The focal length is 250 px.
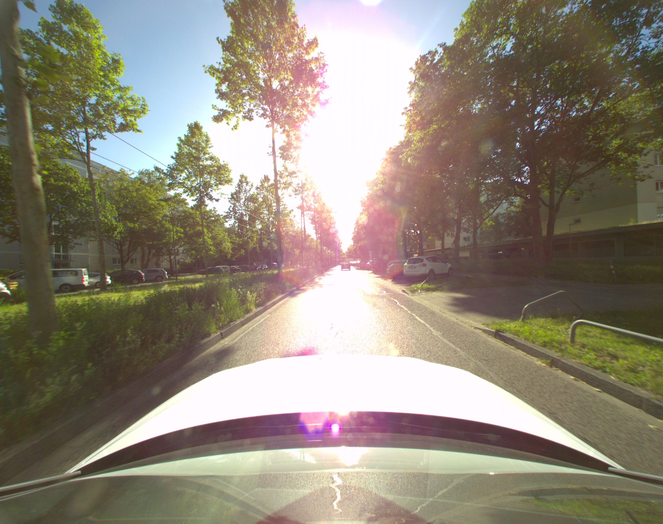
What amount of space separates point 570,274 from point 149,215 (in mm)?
44761

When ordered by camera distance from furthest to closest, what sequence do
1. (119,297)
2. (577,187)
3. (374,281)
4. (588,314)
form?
1. (577,187)
2. (374,281)
3. (119,297)
4. (588,314)

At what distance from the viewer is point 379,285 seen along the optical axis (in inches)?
614

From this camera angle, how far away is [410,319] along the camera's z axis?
651 cm

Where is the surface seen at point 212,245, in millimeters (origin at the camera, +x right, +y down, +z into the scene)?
(-25590, -3085, 51486)

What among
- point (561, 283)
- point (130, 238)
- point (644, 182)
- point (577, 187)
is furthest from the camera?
point (130, 238)

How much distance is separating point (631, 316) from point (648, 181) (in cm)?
3470

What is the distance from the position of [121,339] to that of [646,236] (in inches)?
1620

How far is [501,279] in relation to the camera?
40.9ft

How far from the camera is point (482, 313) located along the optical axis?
675 centimetres

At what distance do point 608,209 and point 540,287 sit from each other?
30.4 m

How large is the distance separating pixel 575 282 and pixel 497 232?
60.3 metres

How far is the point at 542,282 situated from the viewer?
11275 mm

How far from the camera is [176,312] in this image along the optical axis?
17.5ft

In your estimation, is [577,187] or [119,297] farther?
[577,187]

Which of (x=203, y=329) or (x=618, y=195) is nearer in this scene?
(x=203, y=329)

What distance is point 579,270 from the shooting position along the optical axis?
463 inches

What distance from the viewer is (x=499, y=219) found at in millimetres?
62340

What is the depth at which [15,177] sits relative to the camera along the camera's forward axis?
9.20ft

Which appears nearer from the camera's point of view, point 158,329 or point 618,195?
point 158,329

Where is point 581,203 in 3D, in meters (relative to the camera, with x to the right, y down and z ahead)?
(30.91, -7.07, 31.28)

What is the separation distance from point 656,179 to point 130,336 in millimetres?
43246

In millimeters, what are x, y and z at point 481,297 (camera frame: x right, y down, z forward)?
(5113, 1302, 8742)
